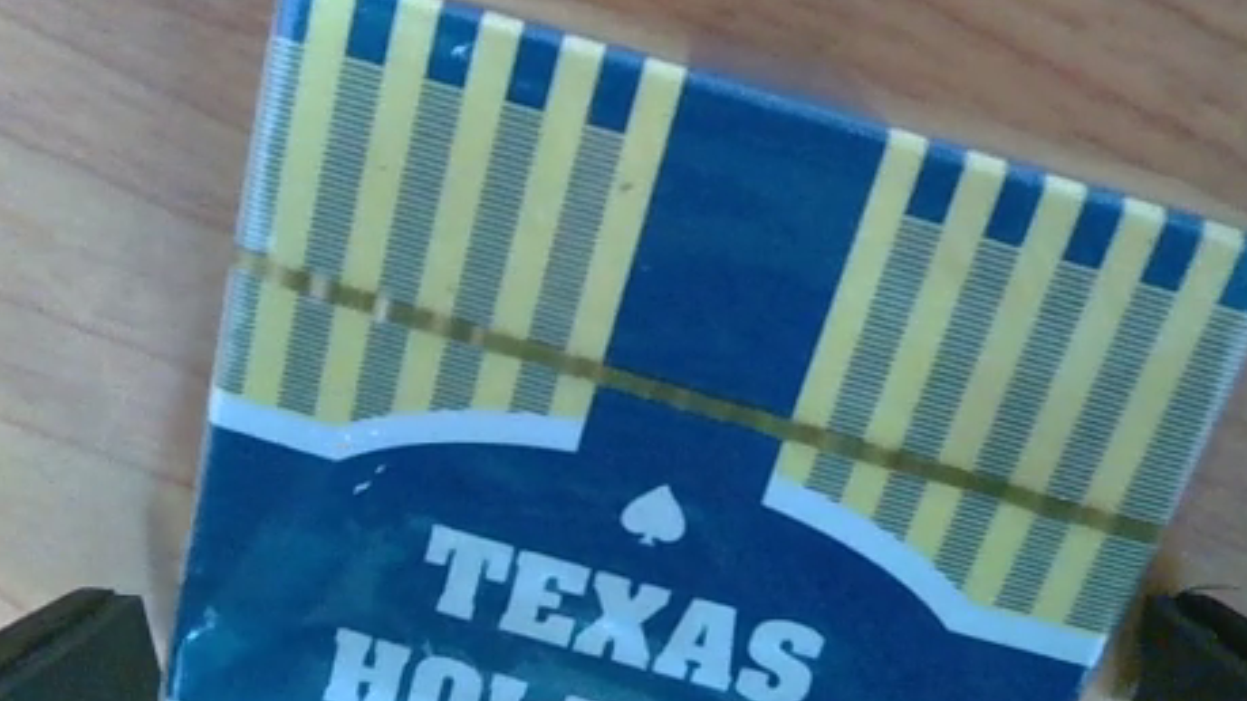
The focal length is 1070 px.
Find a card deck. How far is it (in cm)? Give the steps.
Position in the image: (707, 433)
Edges: (207, 436), (1131, 593)
Apparent size = √((1131 - 207)² + (593 - 436)²) = 937 px
Physical size ≈ 6.4 cm
Depth = focal length · physical size / apparent size = 1070 · 6.4 / 937 = 7.3 cm
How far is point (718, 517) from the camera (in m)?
0.072
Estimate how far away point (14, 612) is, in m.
0.102
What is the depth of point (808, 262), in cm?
6.5
